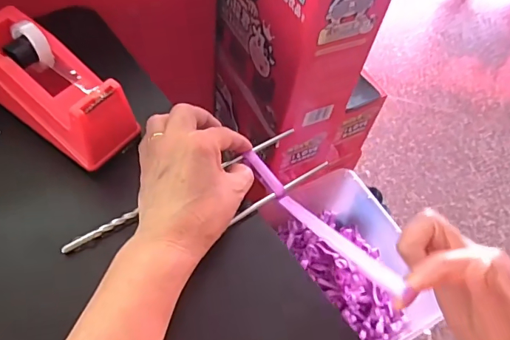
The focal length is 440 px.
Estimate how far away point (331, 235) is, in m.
0.34
